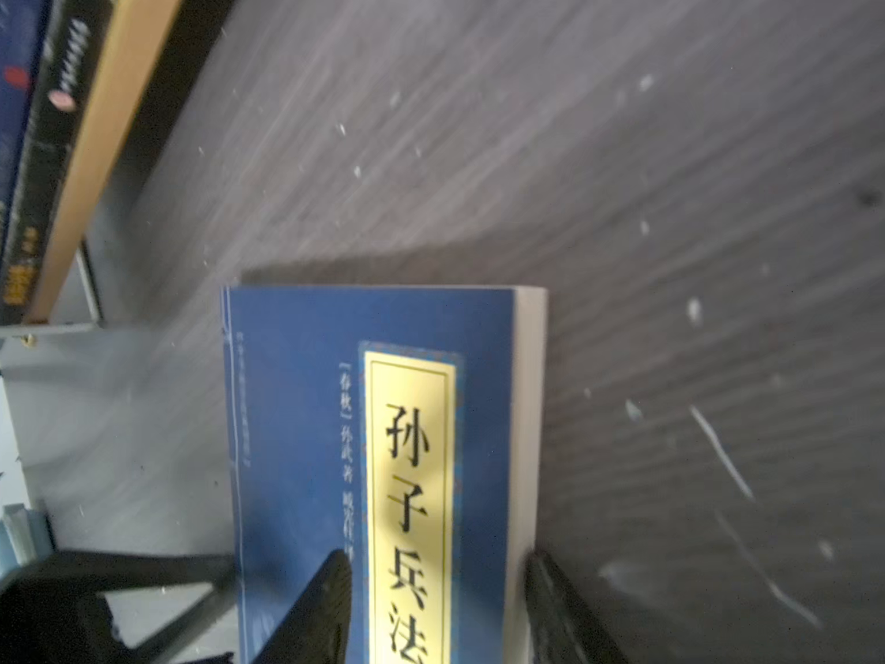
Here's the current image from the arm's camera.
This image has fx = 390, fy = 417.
### Sweeping the dark blue book located at column 27, row 32 away from the navy blue book located at column 385, row 385 means moving it which way in the image, right or left?
left

### If the arm swaps the places of the navy blue book located at column 385, row 385 and the dark blue book located at column 27, row 32, which way does the navy blue book located at column 385, row 385 travel in the image, right or left?
left

